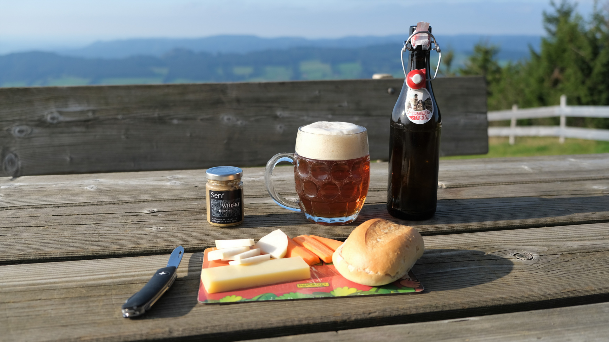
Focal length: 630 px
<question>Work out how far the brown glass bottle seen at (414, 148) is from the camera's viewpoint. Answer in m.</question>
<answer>0.85 meters</answer>
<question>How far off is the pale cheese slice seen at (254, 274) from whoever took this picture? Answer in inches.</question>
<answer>26 inches</answer>
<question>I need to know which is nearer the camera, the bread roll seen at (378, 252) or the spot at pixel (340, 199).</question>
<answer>the bread roll seen at (378, 252)</answer>
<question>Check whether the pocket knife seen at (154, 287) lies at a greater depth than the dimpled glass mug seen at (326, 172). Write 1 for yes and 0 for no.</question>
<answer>0</answer>
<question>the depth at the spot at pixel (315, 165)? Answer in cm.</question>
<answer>84 centimeters</answer>
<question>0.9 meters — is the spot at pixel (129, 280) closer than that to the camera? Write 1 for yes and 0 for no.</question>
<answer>1</answer>
